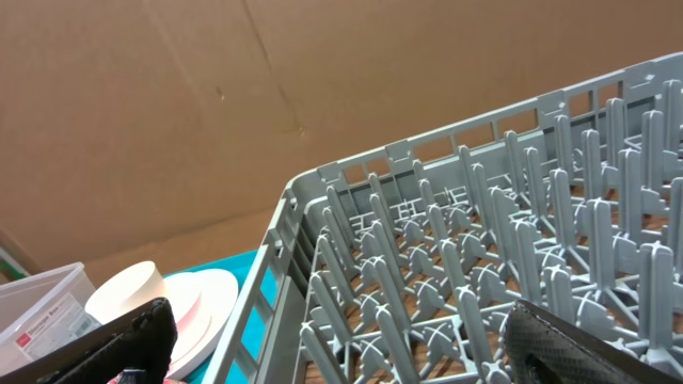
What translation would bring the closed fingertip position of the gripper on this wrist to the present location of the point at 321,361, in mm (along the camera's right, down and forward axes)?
(-11, 82, 142)

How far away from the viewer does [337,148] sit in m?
0.602

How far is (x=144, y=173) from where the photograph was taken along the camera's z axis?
0.664m

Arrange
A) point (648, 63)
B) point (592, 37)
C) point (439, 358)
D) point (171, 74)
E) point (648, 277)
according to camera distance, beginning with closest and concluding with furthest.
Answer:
point (648, 277), point (439, 358), point (648, 63), point (592, 37), point (171, 74)

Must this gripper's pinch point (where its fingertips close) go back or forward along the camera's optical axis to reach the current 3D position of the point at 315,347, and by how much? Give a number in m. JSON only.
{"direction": "forward", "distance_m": 0.137}

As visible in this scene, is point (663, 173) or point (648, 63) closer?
point (663, 173)

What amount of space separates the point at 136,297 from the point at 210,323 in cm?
8.2

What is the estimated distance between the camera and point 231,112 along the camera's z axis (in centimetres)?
59.1

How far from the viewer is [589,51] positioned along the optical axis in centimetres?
49.8

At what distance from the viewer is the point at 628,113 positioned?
38.2 cm

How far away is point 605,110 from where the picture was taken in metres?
0.364

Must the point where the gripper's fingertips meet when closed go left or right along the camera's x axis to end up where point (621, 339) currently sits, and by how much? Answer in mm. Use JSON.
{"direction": "right", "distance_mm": 183}

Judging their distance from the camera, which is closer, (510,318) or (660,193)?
(510,318)

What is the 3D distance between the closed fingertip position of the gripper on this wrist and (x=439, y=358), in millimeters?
203

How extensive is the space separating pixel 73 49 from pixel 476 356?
2.370 feet

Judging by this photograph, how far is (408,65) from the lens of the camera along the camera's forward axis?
20.90 inches

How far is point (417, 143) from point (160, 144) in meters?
0.473

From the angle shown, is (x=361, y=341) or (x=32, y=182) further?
(x=32, y=182)

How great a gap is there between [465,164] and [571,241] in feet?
0.433

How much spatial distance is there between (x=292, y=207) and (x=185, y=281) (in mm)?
156

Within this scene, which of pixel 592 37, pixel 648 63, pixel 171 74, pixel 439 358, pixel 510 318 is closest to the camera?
pixel 510 318

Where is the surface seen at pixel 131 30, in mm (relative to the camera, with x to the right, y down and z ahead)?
(-330, -256, 548)

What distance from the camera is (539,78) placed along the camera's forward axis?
52.0cm

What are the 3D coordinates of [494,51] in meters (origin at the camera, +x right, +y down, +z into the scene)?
(0.232, -0.206, 0.511)

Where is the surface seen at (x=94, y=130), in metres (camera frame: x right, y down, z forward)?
(-0.452, -0.111, 0.635)

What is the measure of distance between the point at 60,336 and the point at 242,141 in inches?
14.63

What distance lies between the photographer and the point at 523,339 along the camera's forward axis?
0.086 metres
